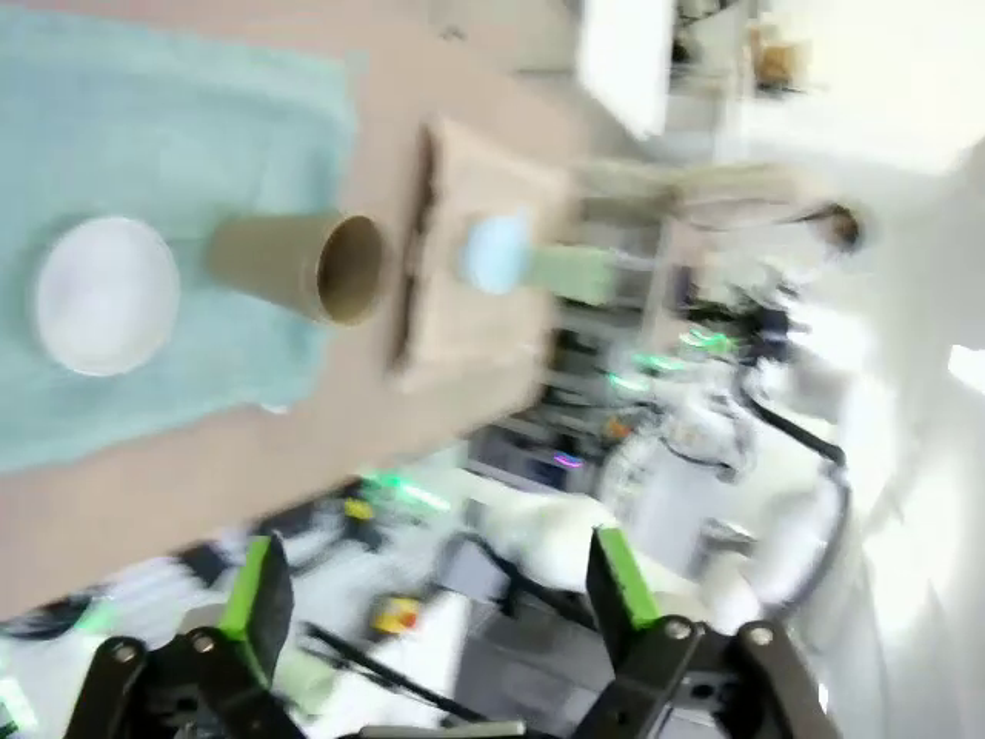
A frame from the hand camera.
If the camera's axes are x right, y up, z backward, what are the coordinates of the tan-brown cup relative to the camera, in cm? (-17.7, 9.8, -40.0)
